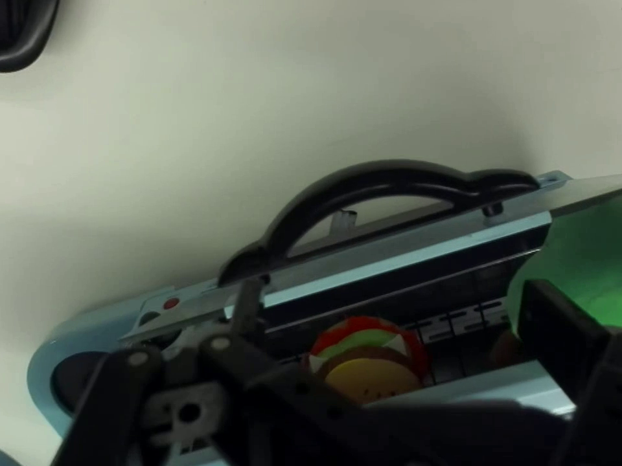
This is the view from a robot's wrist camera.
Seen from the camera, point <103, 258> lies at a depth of 38.2 cm.
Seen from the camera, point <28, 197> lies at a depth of 35.9 cm.
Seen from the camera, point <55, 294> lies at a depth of 39.6 cm.
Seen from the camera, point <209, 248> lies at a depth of 37.9 cm.
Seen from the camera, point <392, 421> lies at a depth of 8.4 cm.
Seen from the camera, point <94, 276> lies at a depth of 38.9 cm.
